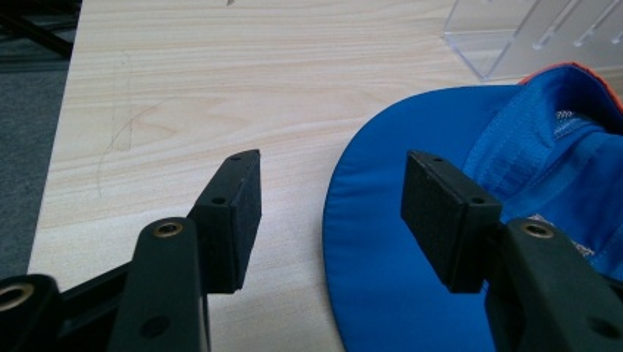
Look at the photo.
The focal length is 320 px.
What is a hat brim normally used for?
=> Shading the face from the sun.
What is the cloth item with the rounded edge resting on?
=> A pale wooden tabletop.
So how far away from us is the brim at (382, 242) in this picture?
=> 0.153 meters.
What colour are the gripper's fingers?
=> The gripper's fingers are black.
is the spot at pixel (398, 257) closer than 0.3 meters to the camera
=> Yes.
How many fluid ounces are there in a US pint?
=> There are 16 US fluid ounces in a US pint.
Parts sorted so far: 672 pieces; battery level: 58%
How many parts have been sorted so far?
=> So far, 672 pieces have been sorted.
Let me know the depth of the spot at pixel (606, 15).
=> 0.218 meters.
